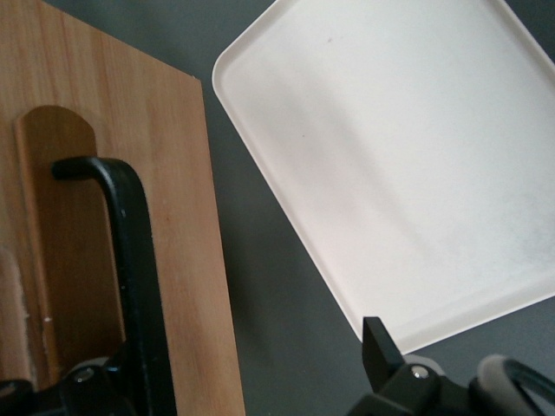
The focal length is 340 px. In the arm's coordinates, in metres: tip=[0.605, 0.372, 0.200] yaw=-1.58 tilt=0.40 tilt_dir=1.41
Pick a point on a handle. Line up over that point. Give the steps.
Handle: at (130, 260)
Spot straight below the gripper: (352, 243)
Offset right in the picture: about -0.025 m
Offset up in the picture: about 0.039 m (measured in the arm's xy plane; from this camera angle, the point appears below the landing spot)
Picture right, in the arm's axes = (cos(yaw), sin(yaw)) = (cos(-1.58), sin(-1.58)) = (-0.009, -1.000)
Picture up, in the arm's axes = (-sin(yaw), cos(yaw)) = (1.000, -0.009)
Move = offset right * picture right + offset up * picture up = -0.025 * (-0.009, -1.000) + 0.039 * (1.000, -0.009) = (0.039, 0.025) m
New position = tip + move = (0.605, 0.372) + (0.039, 0.025) = (0.644, 0.397) m
Length of the move = sqrt(0.039^2 + 0.025^2) = 0.046 m
Lined up to begin with (within 0.02 m)? 0.046 >= 0.02, so no
